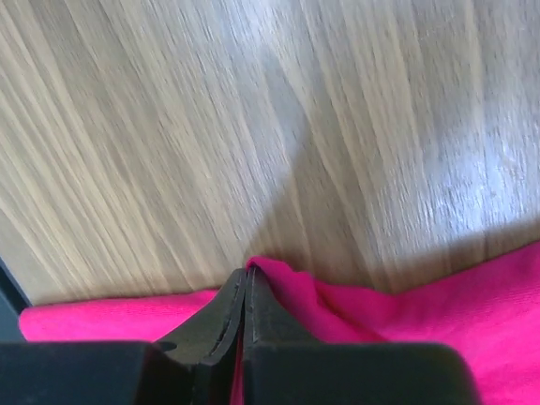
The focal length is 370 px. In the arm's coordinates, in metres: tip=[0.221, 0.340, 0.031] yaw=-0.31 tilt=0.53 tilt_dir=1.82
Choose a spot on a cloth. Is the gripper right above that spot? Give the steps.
Cloth: pixel (495, 311)
Going straight down, the gripper lands at: (251, 273)
Gap right in the picture ≈ 0.086 m
Gap up in the picture ≈ 0.004 m
Picture right, in the arm's axes = (cos(yaw), sin(yaw)) = (cos(-0.31), sin(-0.31)) = (0.952, -0.305)
Picture up, in the arm's axes = (-sin(yaw), cos(yaw)) = (0.305, 0.952)
Move = gap right × picture right + gap up × picture up = 0.086 × (0.952, -0.305) + 0.004 × (0.305, 0.952) = (0.083, -0.022) m
New position = tip + move = (0.221, 0.340) + (0.083, -0.022) = (0.304, 0.318) m
Distance to move = √(0.083² + (-0.022)²) = 0.086 m
Lined up (within 0.02 m)? 0.086 ≥ 0.02, so no
